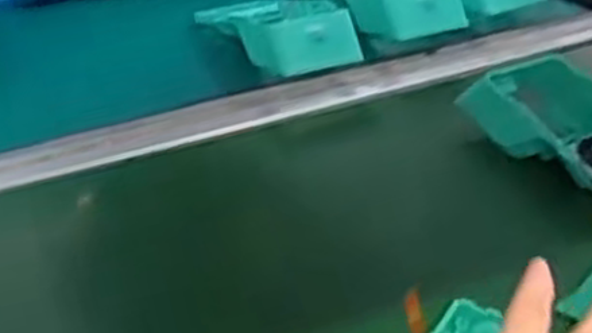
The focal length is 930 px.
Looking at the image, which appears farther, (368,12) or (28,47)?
(28,47)

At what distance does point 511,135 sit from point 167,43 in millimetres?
428

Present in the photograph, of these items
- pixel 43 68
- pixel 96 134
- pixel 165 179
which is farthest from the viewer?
pixel 43 68

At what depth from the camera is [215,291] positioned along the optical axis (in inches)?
35.08

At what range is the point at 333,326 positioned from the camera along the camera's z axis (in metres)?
0.887

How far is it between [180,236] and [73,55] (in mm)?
246

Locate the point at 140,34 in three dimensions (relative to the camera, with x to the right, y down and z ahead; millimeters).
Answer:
(-170, -146, 1006)

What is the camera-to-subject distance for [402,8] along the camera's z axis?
0.842 meters

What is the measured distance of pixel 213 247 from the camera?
88.1 centimetres

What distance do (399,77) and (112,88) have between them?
0.309 m

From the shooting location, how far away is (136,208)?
0.873 m

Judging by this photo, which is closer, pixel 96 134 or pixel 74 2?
pixel 96 134

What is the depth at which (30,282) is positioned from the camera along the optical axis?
0.891 m

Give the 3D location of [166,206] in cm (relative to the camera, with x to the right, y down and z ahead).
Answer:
(-12.2, 3.9, 87.2)

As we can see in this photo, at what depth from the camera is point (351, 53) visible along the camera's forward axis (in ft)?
2.640

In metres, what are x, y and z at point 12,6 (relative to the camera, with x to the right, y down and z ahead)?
(-0.306, -0.174, 0.968)

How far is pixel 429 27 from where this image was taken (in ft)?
2.770

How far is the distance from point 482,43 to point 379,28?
10.9 centimetres

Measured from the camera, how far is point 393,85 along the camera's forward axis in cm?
83.2

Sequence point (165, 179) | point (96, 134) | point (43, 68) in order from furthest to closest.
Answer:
point (43, 68) > point (165, 179) > point (96, 134)

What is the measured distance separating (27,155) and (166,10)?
377mm

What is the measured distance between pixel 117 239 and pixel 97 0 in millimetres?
294
